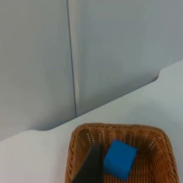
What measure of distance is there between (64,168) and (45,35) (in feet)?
0.877

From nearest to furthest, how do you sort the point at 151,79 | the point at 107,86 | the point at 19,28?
the point at 19,28, the point at 107,86, the point at 151,79

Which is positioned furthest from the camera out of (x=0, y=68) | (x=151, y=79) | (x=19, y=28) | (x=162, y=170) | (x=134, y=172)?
(x=151, y=79)

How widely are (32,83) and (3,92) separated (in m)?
0.056

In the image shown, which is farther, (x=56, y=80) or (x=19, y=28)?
(x=56, y=80)

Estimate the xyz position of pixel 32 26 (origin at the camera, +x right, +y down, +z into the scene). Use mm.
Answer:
(-96, -105, 388)

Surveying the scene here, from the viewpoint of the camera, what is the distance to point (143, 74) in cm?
66.7

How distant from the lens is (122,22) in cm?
49.2

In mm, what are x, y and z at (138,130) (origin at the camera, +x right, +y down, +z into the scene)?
(97, 80, 475)

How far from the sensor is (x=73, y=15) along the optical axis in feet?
1.365

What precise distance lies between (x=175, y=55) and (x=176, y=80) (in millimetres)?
83

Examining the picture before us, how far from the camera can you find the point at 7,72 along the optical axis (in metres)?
0.420

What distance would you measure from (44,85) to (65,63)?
64 mm

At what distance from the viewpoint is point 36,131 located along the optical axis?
1.782 ft

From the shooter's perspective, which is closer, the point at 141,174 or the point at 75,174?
the point at 75,174

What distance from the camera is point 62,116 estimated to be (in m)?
0.589

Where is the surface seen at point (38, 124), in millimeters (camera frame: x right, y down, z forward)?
(-126, 80, 560)

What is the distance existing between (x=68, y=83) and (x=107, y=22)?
6.06 inches

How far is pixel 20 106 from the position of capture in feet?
1.608

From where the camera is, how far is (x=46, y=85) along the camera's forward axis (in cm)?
49.0

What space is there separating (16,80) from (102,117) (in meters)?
0.229

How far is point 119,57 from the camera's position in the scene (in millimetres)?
560

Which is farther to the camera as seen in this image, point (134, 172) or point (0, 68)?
point (134, 172)
